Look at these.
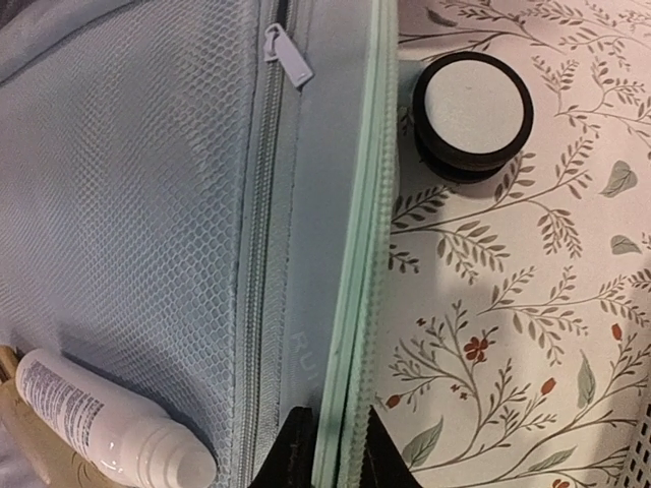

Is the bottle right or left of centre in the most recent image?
left
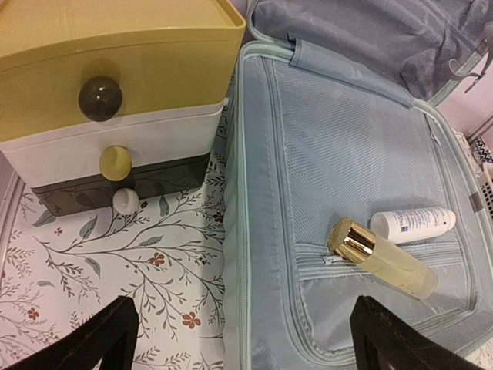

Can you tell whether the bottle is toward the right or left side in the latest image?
right
